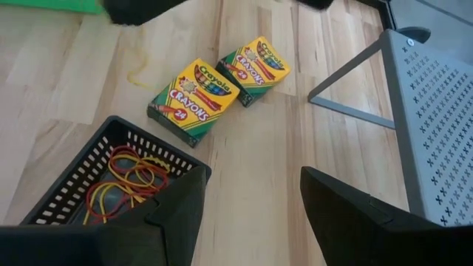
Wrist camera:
On the horizontal axis of the image, the gripper is positioned relative to the box located at <186, 108> on the right.
The gripper backs away from the grey perforated metal stand located at <429, 77> by moving to the left.
